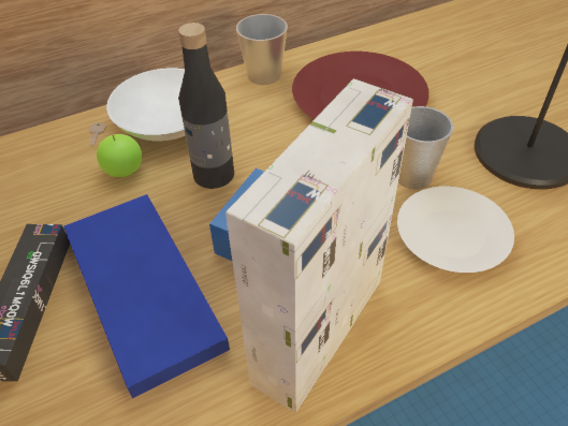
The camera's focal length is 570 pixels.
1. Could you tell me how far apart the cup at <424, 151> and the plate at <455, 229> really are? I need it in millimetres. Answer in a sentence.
A string stretched from the cup at <424, 151> to the plate at <455, 229> would measure 109 millimetres.
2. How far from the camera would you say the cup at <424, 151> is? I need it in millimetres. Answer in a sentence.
The cup at <424, 151> lies at roughly 730 millimetres from the camera.
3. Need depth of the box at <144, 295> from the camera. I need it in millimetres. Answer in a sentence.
The camera sees the box at <144, 295> at a depth of 650 millimetres.
